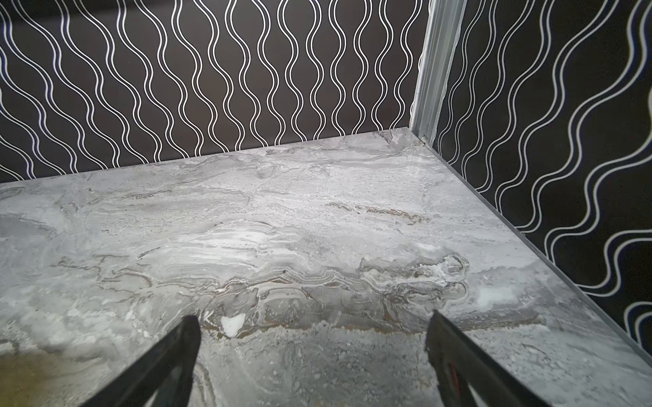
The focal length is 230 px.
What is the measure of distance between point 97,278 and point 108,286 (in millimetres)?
22

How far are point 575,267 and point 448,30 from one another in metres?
0.36

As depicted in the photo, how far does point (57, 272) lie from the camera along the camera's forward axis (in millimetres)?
255

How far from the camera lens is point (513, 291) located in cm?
19.9

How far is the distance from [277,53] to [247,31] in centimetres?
5.4

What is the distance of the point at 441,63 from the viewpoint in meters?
0.41

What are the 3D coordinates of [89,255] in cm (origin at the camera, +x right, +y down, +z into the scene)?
(-27.0, 6.4, 27.1)

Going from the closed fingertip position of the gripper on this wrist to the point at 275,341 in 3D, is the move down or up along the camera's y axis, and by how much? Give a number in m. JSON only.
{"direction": "down", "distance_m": 0.059}

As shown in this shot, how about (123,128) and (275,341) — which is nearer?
(275,341)

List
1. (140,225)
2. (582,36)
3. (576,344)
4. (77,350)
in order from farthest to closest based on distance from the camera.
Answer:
(140,225) → (582,36) → (77,350) → (576,344)

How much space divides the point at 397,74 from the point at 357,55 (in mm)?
85

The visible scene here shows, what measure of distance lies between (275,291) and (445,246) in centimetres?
18.0

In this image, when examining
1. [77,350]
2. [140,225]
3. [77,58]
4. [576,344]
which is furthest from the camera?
[77,58]

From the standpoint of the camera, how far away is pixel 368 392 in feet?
0.52

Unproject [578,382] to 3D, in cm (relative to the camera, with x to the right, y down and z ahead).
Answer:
(17.4, 11.4, 15.2)

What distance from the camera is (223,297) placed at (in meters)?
0.22

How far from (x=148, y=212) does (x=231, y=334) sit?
0.748 feet

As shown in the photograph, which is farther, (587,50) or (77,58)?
(77,58)

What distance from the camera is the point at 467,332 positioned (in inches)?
7.06

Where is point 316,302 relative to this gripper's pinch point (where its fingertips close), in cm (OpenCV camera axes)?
(0.1, 3.8, 11.3)

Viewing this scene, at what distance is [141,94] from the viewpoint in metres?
0.40

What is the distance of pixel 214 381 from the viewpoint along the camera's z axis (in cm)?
16.9

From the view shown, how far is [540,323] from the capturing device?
17.9 centimetres

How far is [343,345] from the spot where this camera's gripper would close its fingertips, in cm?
10.6

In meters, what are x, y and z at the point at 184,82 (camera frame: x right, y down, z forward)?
(-0.231, -0.190, 0.401)

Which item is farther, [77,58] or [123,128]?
[123,128]

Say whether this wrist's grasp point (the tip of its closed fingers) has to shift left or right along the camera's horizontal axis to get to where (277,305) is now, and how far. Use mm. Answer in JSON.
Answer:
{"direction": "left", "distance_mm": 35}
